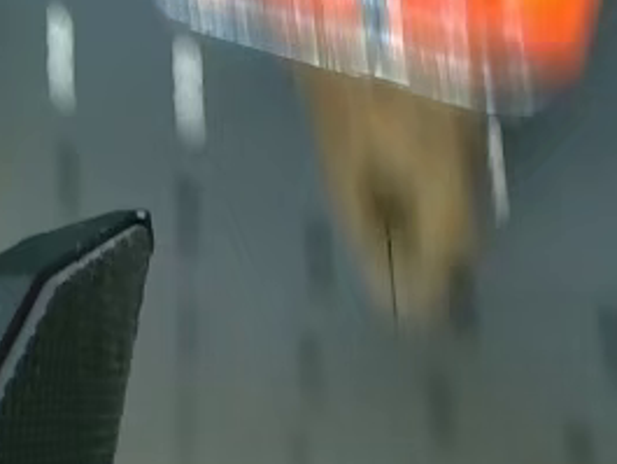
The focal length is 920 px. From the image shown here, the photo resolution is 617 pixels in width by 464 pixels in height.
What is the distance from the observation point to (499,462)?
15.0 cm

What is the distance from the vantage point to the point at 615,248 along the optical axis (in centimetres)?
12.6

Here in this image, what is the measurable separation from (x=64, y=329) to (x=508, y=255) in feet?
0.240

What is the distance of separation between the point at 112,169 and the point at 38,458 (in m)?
0.084

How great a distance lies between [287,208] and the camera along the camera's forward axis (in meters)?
0.142

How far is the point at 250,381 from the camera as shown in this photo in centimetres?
16.5

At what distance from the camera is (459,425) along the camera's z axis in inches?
5.91

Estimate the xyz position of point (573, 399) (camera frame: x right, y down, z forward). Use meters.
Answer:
(0.040, 0.025, 0.138)

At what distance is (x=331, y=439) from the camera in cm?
16.4

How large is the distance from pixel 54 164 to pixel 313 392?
0.058m

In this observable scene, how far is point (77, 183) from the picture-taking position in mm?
156

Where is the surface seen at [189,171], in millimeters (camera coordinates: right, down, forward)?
(-18, -10, 146)

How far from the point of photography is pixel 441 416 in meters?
0.151

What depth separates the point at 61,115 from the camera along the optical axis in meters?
0.151

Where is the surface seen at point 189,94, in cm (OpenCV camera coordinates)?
(-1.8, -2.1, 13.9)
